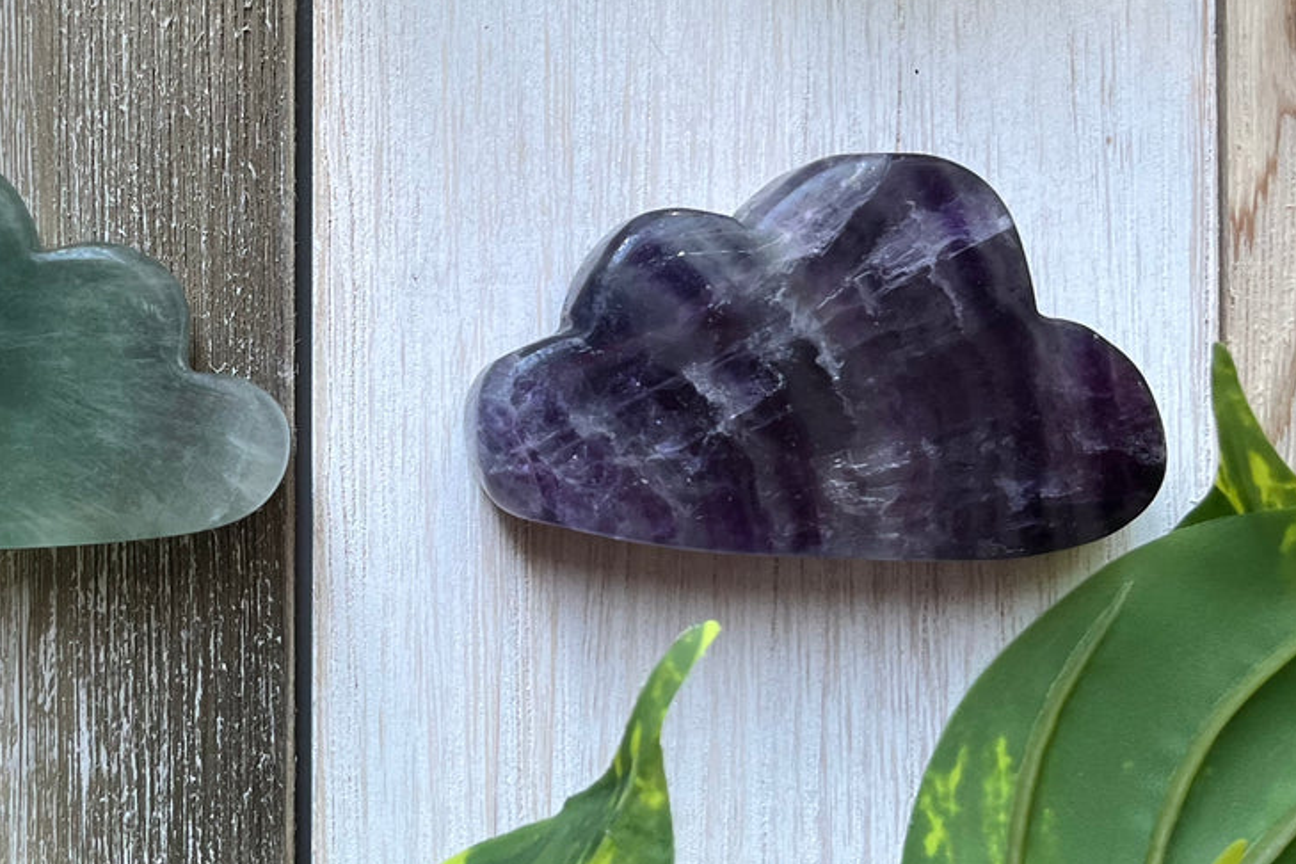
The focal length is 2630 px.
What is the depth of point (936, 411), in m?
0.257
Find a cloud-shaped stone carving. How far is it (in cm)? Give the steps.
Position in the image: (824, 381)
Endpoints: (479, 386), (1147, 386)
Size in pixels = 1147 − 479 = 668 px
Actual size ≈ 6.5 cm
Distance from the camera = focal length × actual size / size in pixels = 2630 × 6.5 / 668 = 25.6 cm
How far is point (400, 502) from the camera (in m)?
0.264
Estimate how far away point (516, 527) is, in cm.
26.5
